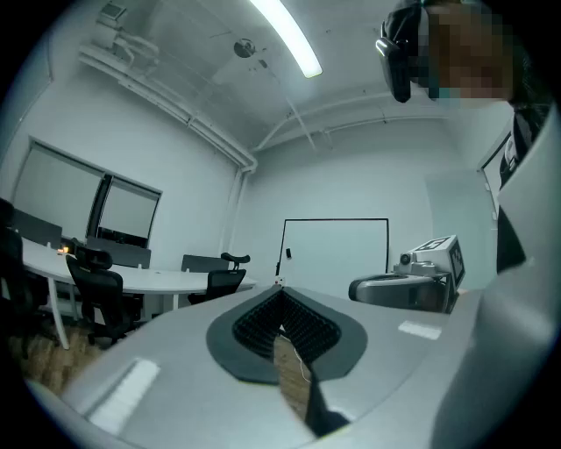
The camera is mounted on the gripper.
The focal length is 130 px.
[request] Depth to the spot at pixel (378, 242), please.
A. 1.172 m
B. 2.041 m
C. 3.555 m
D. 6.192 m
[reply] A
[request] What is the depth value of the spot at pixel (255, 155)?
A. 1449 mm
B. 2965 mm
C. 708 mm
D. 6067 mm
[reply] B
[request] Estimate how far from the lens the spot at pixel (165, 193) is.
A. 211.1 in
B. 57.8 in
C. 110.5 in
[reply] B
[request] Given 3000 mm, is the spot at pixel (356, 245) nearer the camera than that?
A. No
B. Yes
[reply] B
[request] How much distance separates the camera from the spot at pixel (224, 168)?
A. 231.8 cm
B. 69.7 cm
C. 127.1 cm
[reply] A
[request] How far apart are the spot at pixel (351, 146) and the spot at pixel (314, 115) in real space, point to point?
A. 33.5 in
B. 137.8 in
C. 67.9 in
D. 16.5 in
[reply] A
